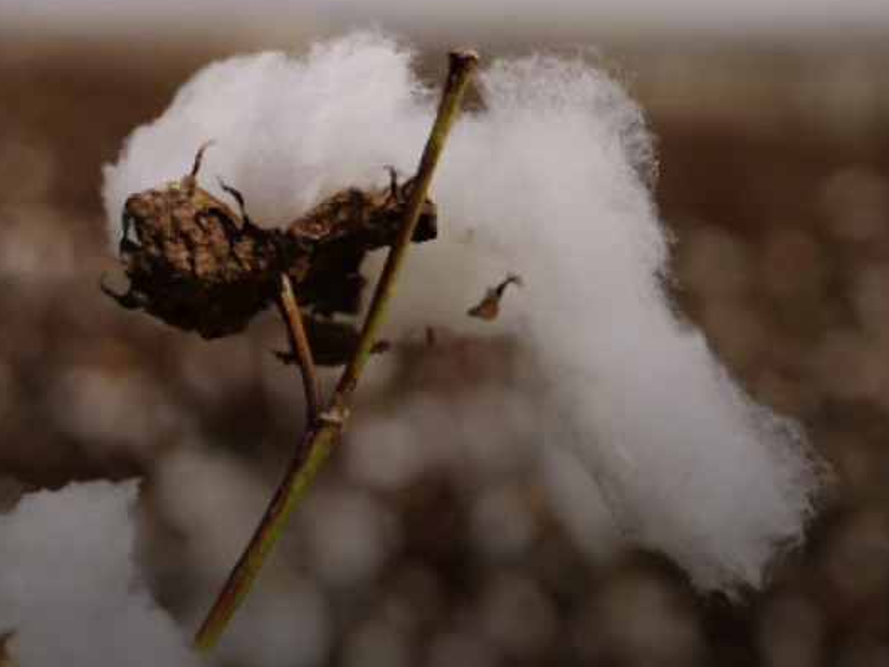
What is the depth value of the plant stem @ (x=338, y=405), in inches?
11.1in.
